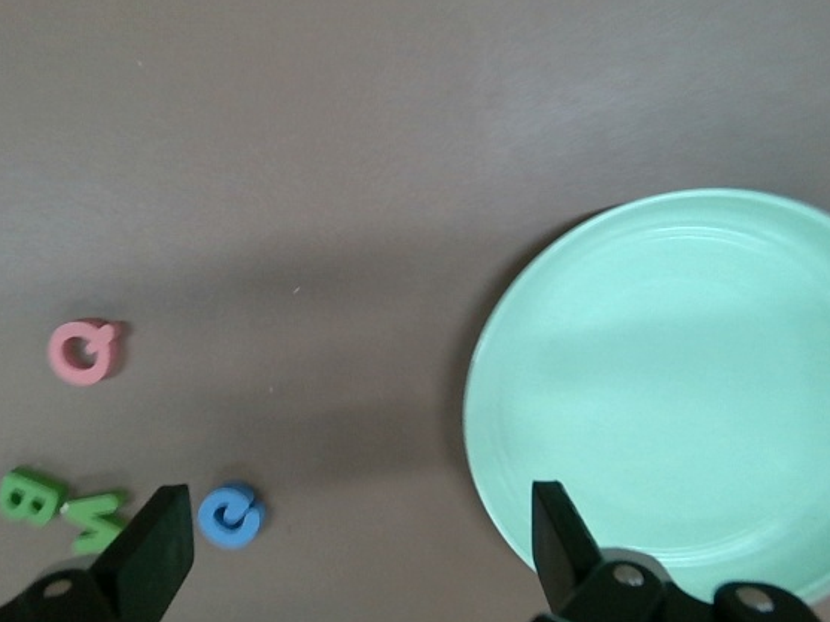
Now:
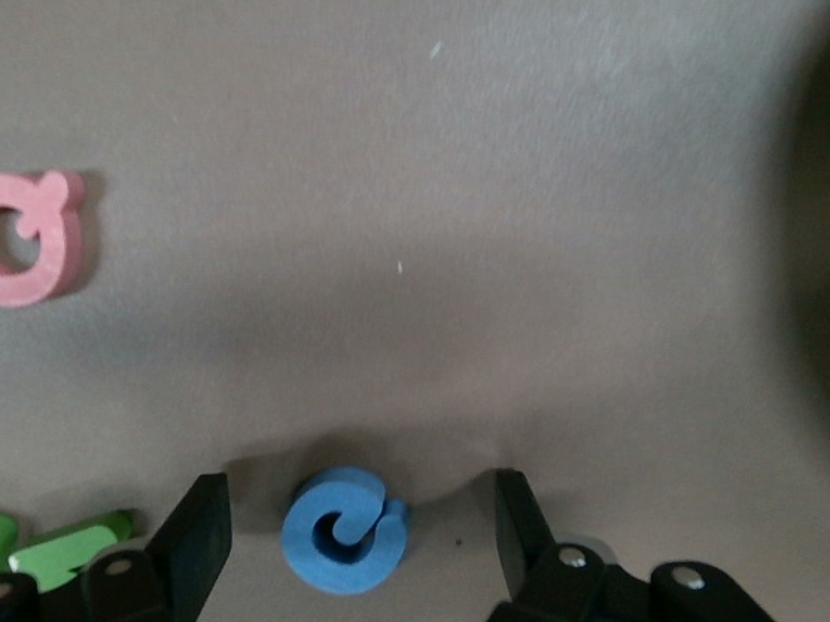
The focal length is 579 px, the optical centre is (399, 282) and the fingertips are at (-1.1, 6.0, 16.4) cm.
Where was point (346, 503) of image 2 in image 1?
[230, 502]
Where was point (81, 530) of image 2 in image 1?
[100, 495]
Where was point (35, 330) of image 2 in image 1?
[89, 396]
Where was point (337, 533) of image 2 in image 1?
[225, 516]
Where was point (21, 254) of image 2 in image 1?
[86, 357]
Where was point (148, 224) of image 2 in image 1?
[153, 350]
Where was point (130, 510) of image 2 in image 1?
[125, 489]
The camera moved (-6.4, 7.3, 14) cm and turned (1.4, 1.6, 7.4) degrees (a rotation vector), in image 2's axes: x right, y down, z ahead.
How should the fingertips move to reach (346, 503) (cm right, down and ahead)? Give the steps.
In image 1: (230, 502)
Lens distortion: small
Without the rotation = (230, 502) rotated by (-1.4, -1.6, -7.4) degrees = (242, 542)
Parallax in x = 242 - 346 = -104 px
Pixels from centre = 242 - 399 = -157 px
Depth = (focal length * move right - pixels from centre * move ahead) / parallax = (579 * (-6.4) - (-157) * 14) / (-104) = (-3705.6 - (-2198)) / (-104) = -1507.6 / (-104) = 14.5 cm
Right of the camera = (x - centre x) * depth / focal length = (346 - 399) * 14.5 / 579 = -1.3 cm
Down from the camera = (y - centre y) * depth / focal length = (503 - 282) * 14.5 / 579 = 5.5 cm
From the fingertips = (right, down, depth) - fingertips = (-1.3, 5.5, 14.5) - (-1.1, 6.0, 16.4) = (-0.2, -0.5, -1.9) cm
Is that point where the fingertips would close? yes
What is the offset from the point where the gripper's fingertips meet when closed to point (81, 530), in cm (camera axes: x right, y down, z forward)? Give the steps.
In image 1: (100, 495)
Lens distortion: small, but the point shifts too little to triangulate reliably
Estimated depth ~ 15.1 cm
Right of the camera = (x - centre x) * depth / focal length = (81 - 399) * 15.1 / 579 = -8.3 cm
Down from the camera = (y - centre y) * depth / focal length = (530 - 282) * 15.1 / 579 = 6.5 cm
From the fingertips = (right, down, depth) - fingertips = (-8.3, 6.5, 15.1) - (-1.1, 6.0, 16.4) = (-7.2, 0.5, -1.3) cm
Is that point where the fingertips would close? no
